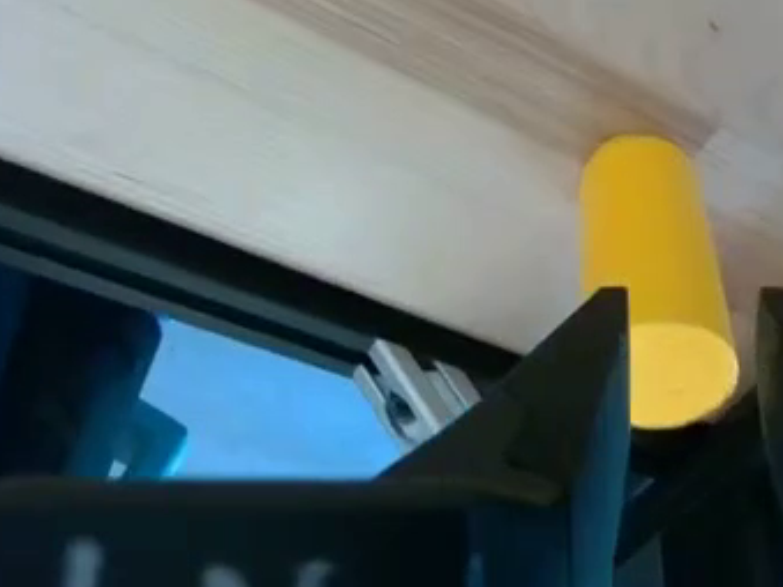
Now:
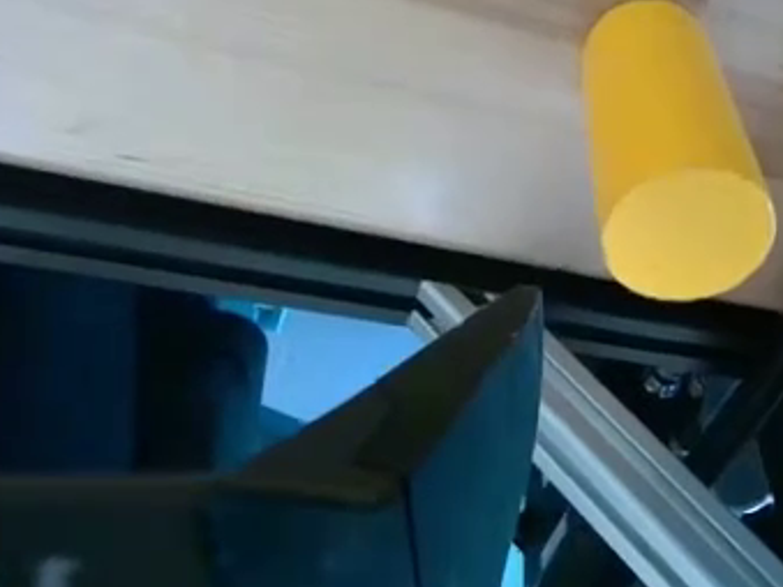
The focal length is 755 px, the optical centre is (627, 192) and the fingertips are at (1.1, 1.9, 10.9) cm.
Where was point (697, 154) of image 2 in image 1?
[677, 301]
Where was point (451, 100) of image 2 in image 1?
[451, 185]
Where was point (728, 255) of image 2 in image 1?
[690, 393]
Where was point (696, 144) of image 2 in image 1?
[679, 288]
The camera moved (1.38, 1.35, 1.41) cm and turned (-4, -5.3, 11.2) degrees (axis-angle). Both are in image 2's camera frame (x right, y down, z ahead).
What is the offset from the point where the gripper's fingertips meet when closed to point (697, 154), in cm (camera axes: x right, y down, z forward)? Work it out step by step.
In image 1: (677, 301)
Lens distortion: small
Corrected for the turn = (677, 301) rotated by (4, 5.3, -11.2) degrees = (762, 230)
Shift in y = 230 - 154 = 76 px
Pixels from centre = 230 - 192 = 38 px
Depth = (focal length · move down - pixels from centre · move ahead) / shift = (755 · 1.35 - 38 · 1.41) / 76 = (1019.25 - 53.58) / 76 = 965.67 / 76 = 12.7 cm
Right of the camera = (x - centre x) · depth / focal length = (697 - 627) · 12.7 / 755 = 1.2 cm
Down from the camera = (y - centre y) · depth / focal length = (154 - 192) · 12.7 / 755 = -0.6 cm
From the fingertips = (right, down, depth) - fingertips = (1.2, -0.6, 12.7) - (1.1, 1.9, 10.9) = (0.1, -2.5, 1.8) cm
Between the fingers? no
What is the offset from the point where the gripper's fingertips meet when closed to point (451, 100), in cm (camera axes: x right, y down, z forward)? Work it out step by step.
In image 1: (451, 185)
Lens distortion: small
Corrected for the turn = (451, 185) rotated by (4, 5.3, -11.2) degrees = (520, 160)
Shift in x = 520 - 451 = 69 px
Pixels from centre = 520 - 627 = -107 px
Depth = (focal length · move right - pixels from centre · move ahead) / shift = (755 · 1.38 - (-107) · 1.41) / 69 = (1041.9 - (-150.87)) / 69 = 1192.77 / 69 = 17.3 cm
Right of the camera = (x - centre x) · depth / focal length = (451 - 627) · 17.3 / 755 = -4.0 cm
Down from the camera = (y - centre y) · depth / focal length = (100 - 192) · 17.3 / 755 = -2.1 cm
From the fingertips = (right, down, depth) - fingertips = (-4.0, -2.1, 17.3) - (1.1, 1.9, 10.9) = (-5.1, -4.0, 6.4) cm
Between the fingers? no
